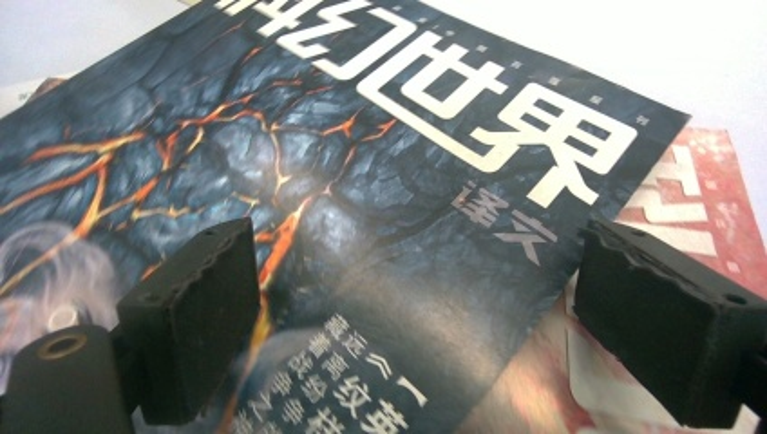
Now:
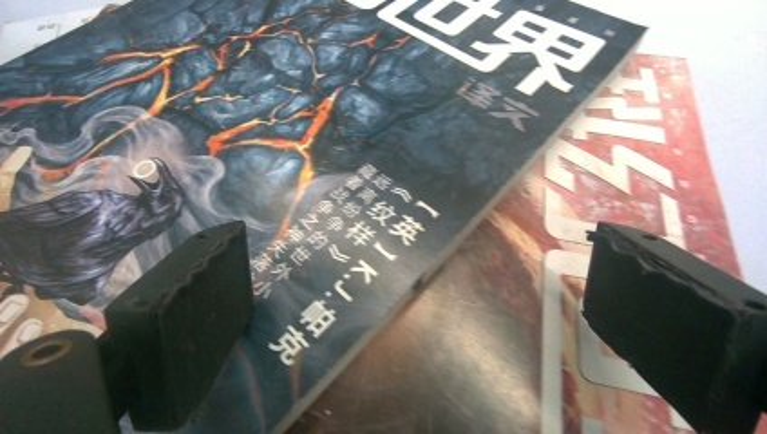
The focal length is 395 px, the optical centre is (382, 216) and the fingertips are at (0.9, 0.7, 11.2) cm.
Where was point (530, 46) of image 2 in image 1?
[544, 135]
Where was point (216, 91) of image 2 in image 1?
[158, 202]
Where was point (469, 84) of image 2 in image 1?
[468, 190]
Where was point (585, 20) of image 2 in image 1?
[611, 100]
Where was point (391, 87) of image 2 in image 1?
[371, 197]
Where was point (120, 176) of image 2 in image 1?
[31, 329]
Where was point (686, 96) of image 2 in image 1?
[734, 185]
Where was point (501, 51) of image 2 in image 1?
[508, 142]
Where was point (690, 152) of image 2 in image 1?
[748, 267]
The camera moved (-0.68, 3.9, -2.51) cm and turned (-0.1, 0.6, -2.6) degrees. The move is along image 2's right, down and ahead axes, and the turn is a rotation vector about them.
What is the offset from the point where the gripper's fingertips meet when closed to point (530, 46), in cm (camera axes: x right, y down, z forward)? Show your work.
Match in image 1: (544, 135)
Lens distortion: small
Corrected for the turn = (544, 135) rotated by (0.1, -0.6, 2.6) degrees = (543, 142)
Shift in y = 142 − 46 = 96 px
Pixels from centre = 142 − 216 = -74 px
Depth = (focal length × move down − pixels from centre × move ahead) / shift = (395 × 3.9 − (-74) × (-2.51)) / 96 = (1540.5 − 185.74) / 96 = 1354.76 / 96 = 14.1 cm
Right of the camera = (x − centre x) × depth / focal length = (530 − 382) × 14.1 / 395 = 5.3 cm
Down from the camera = (y − centre y) × depth / focal length = (46 − 216) × 14.1 / 395 = -6.1 cm
From the fingertips = (right, down, depth) − fingertips = (5.3, -6.1, 14.1) − (0.9, 0.7, 11.2) = (4.4, -6.8, 2.9) cm
Is that point where the fingertips would close? no
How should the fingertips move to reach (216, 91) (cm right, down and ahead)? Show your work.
Match in image 1: (158, 202)
Lens distortion: small
Corrected for the turn = (158, 202) rotated by (0.1, -0.6, 2.6) degrees = (153, 191)
Shift in y = 191 − 91 = 100 px
Pixels from centre = 191 − 216 = -25 px
Depth = (focal length × move down − pixels from centre × move ahead) / shift = (395 × 3.9 − (-25) × (-2.51)) / 100 = (1540.5 − 62.75) / 100 = 1477.75 / 100 = 14.8 cm
Right of the camera = (x − centre x) × depth / focal length = (216 − 382) × 14.8 / 395 = -6.2 cm
Down from the camera = (y − centre y) × depth / focal length = (91 − 216) × 14.8 / 395 = -4.7 cm
From the fingertips = (right, down, depth) − fingertips = (-6.2, -4.7, 14.8) − (0.9, 0.7, 11.2) = (-7.1, -5.4, 3.6) cm
Is that point where the fingertips would close? no
